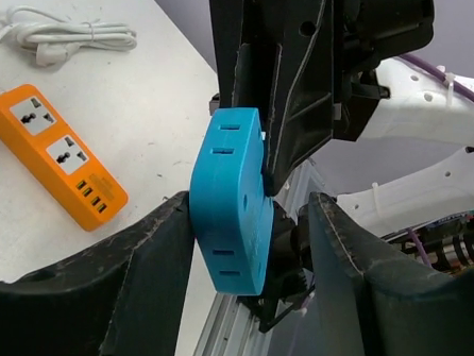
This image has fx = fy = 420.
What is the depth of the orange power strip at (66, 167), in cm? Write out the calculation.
True size ≈ 15.7 cm
Edge pixels: (1, 95), (111, 218)
Size in pixels = √((111 - 1)² + (218 - 95)²) = 165 px
Distance = focal length × true size / size in pixels = 420 × 15.7 / 165 = 40.0 cm
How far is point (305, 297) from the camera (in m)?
0.658
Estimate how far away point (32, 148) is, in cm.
39.7
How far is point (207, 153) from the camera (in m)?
0.141
